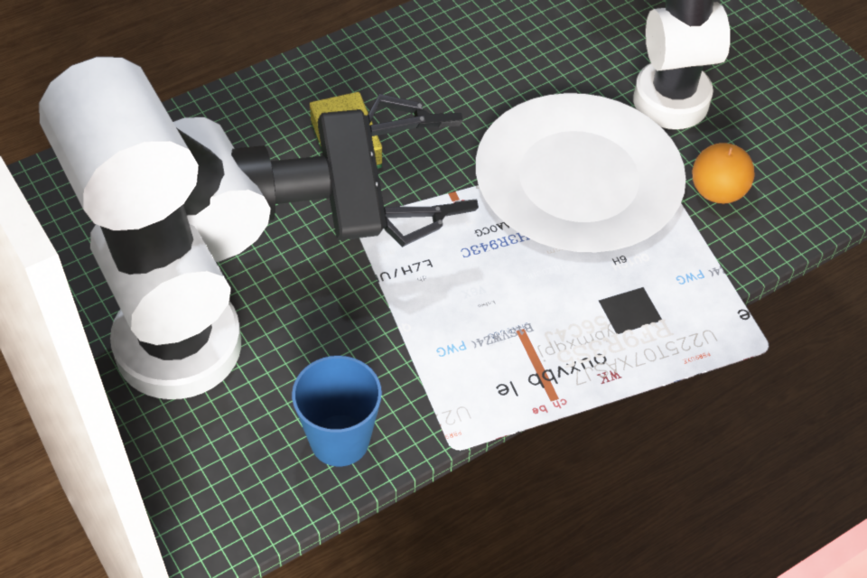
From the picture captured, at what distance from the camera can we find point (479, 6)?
1741 millimetres

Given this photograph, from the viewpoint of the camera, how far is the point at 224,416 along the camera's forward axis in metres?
1.358

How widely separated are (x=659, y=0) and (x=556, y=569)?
36.01 inches

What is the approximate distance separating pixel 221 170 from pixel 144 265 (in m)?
0.136

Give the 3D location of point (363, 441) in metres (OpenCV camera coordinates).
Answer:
(-0.070, 0.152, 1.294)

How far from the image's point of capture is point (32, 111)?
2647mm

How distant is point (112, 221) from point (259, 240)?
0.384 meters

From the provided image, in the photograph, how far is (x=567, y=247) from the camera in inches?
58.30

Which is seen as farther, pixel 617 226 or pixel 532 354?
pixel 617 226

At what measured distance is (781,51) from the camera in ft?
5.595

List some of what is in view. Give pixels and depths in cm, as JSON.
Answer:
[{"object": "plate", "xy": [580, 172], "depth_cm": 156.4}]

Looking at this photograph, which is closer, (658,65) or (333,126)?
(333,126)

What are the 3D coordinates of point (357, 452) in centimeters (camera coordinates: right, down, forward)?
(-7.7, 16.5, 130.7)

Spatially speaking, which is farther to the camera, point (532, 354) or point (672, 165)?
point (672, 165)

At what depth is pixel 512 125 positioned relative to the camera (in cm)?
159.5

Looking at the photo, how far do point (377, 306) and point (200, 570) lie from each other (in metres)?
0.357

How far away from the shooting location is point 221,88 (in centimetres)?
163.9

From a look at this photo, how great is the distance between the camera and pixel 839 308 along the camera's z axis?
240.9 cm
